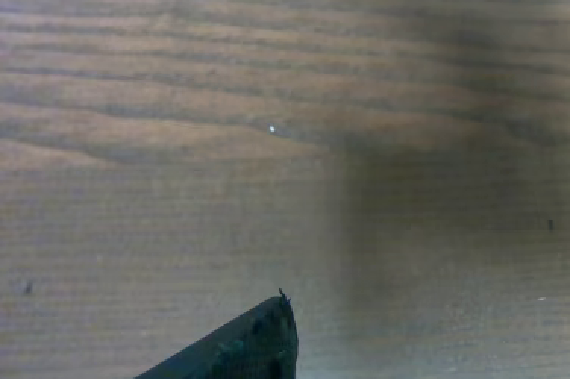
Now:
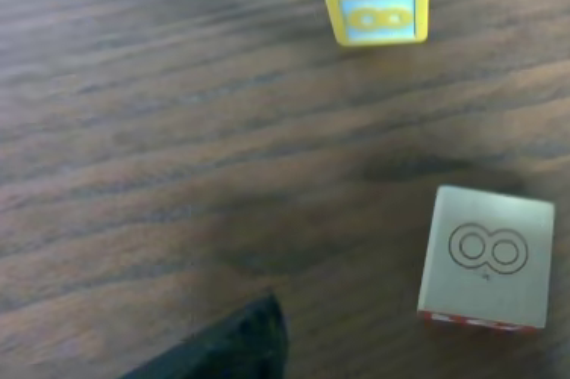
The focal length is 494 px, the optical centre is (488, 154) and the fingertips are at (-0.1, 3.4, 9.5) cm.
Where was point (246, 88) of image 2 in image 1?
[534, 26]
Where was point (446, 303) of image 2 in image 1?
out of view
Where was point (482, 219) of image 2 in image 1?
out of view
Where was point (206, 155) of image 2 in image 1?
[503, 59]
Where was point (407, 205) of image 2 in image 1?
out of view
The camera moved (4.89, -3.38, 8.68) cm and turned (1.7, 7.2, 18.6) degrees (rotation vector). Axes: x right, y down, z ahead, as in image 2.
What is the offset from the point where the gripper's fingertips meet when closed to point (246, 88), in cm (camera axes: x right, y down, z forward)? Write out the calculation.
Match in image 1: (534, 26)
Lens distortion: small
With the camera's turn undone = (534, 26) rotated by (-1.7, -7.2, -18.6) degrees = (432, 43)
Parallax in x = 432 − 246 = 186 px
Pixels from centre = 432 − 488 = -56 px
Depth = (focal length × move right − pixels from centre × move ahead) ÷ parallax = (494 × 4.89 − (-56) × 8.68) ÷ 186 = (2415.66 − (-486.08)) ÷ 186 = 2901.74 ÷ 186 = 15.6 cm
Right of the camera = (x − centre x) × depth ÷ focal length = (246 − 488) × 15.6 ÷ 494 = -7.6 cm
Down from the camera = (y − centre y) × depth ÷ focal length = (88 − 154) × 15.6 ÷ 494 = -2.1 cm
From the fingertips = (right, down, depth) − fingertips = (-7.6, -2.1, 15.6) − (-0.1, 3.4, 9.5) = (-7.5, -5.5, 6.1) cm
If I closed now, would that point be between the fingertips? no
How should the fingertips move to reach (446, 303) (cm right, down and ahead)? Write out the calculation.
Match in image 1: out of view, so can't triangulate
Depth by eye ≈ 11.2 cm
Right of the camera = (x − centre x) × depth ÷ focal length = (446 − 488) × 11.2 ÷ 494 = -1.0 cm
Down from the camera = (y − centre y) × depth ÷ focal length = (303 − 154) × 11.2 ÷ 494 = 3.4 cm
From the fingertips = (right, down, depth) − fingertips = (-1.0, 3.4, 11.2) − (-0.1, 3.4, 9.5) = (-0.9, 0.0, 1.7) cm
If I closed now, would that point be between the fingertips? maybe
